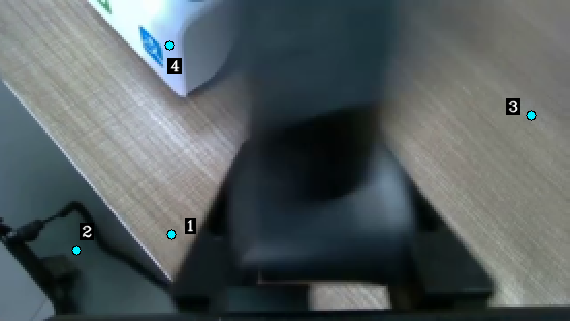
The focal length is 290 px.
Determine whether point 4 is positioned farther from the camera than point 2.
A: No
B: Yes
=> A
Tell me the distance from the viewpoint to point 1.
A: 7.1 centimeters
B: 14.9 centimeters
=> B
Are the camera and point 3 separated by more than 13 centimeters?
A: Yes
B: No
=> A
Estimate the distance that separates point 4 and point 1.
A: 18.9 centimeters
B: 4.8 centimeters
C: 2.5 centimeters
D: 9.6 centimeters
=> D
